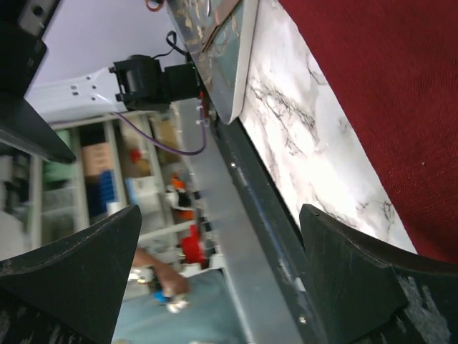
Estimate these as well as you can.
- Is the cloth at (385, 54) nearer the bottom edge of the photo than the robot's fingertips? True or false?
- False.
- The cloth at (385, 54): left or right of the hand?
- Right.
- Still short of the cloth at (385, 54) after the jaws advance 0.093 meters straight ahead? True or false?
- False.
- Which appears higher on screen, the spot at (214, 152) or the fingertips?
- The spot at (214, 152).
